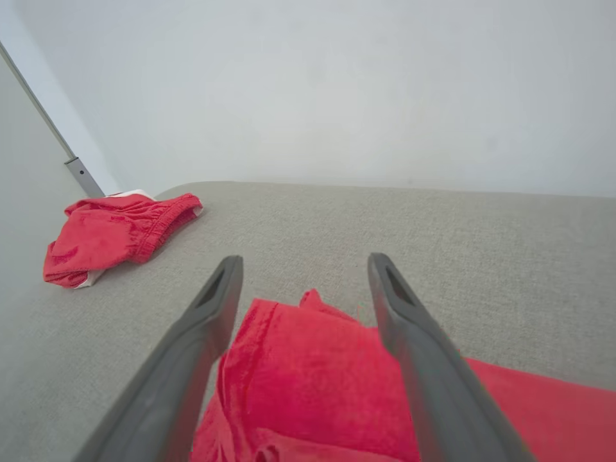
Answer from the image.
The scene depth at pixel (225, 236) is 0.382m.
As the crow flies, pixel (414, 317) to pixel (296, 388) is 0.113m.
Pixel (207, 307) sits 0.084m from the camera.
